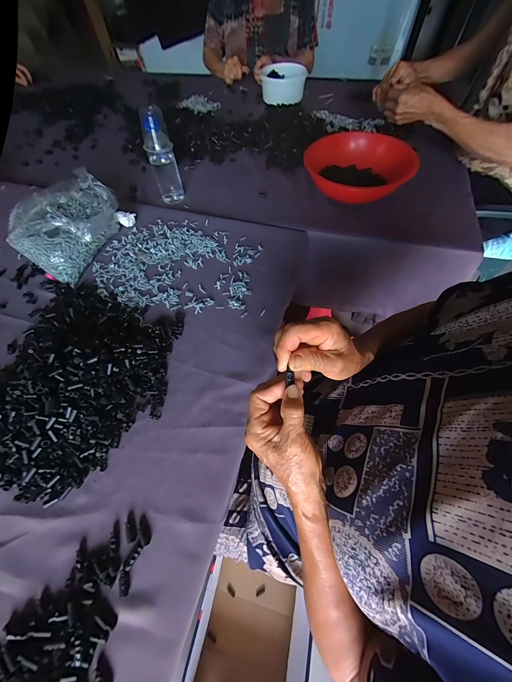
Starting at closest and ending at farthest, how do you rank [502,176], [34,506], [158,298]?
[34,506]
[158,298]
[502,176]

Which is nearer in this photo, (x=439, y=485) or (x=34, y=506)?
(x=439, y=485)

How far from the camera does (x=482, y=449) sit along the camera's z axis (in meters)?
0.17

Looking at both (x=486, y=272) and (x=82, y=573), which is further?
(x=486, y=272)

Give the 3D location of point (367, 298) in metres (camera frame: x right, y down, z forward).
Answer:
(0.311, -0.118, 0.711)

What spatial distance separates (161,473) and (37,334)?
33.6 centimetres

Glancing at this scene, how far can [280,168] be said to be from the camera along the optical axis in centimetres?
72.8

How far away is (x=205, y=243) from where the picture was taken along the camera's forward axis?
562 mm

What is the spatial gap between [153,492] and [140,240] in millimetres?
503

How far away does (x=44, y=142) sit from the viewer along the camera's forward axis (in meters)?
0.87

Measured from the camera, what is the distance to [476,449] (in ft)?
0.57

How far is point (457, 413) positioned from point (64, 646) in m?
0.44

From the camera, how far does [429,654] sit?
0.17 meters

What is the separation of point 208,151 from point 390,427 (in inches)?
35.11

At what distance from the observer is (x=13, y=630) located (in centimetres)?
27.4

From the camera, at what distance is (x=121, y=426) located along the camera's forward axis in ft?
1.22

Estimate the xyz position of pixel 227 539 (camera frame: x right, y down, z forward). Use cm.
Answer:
(-4.5, 30.9, 39.8)

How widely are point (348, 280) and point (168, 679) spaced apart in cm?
72.8

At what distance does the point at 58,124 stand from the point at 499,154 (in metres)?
1.33

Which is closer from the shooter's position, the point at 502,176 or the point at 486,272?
the point at 502,176

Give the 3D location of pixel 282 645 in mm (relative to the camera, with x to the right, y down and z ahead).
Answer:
(66, 764, 643)

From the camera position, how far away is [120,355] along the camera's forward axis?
40.2 centimetres

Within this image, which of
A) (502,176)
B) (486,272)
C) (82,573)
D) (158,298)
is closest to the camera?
(82,573)
